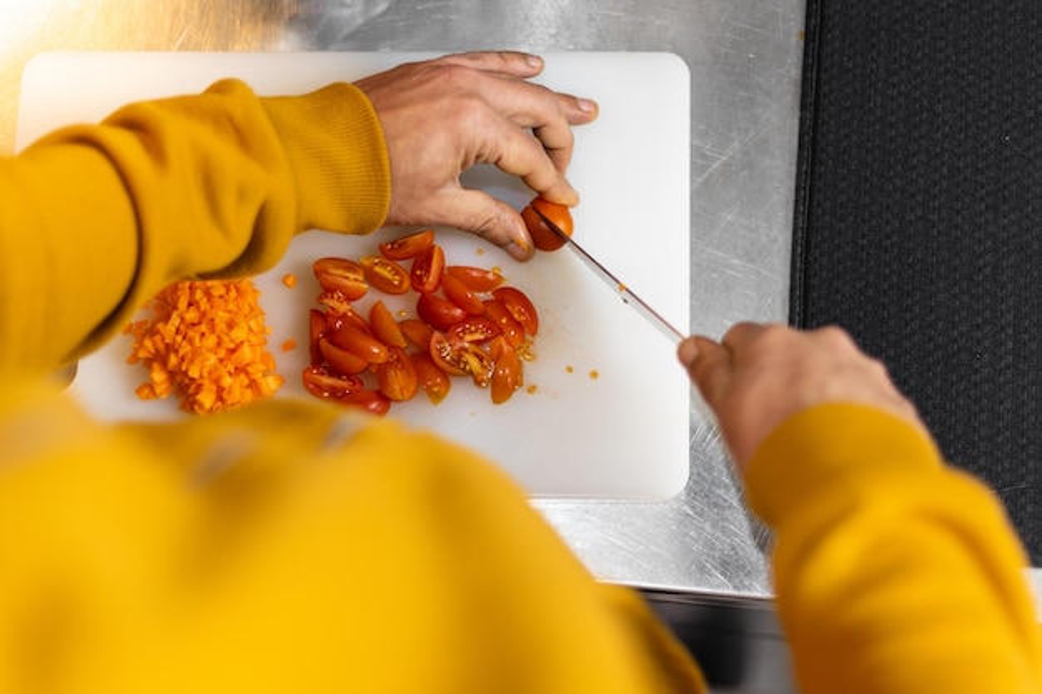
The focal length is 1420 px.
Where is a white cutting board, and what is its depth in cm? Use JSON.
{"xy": [566, 293], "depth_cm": 90.8}
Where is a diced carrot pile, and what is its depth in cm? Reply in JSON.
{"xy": [205, 347], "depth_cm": 85.1}
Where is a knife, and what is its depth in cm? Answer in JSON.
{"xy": [618, 287], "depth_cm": 90.4}
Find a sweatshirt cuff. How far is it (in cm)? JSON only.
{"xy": [834, 458], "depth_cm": 58.9}
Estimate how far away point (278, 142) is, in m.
0.770
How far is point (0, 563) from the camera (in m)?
0.474
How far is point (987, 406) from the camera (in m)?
0.919
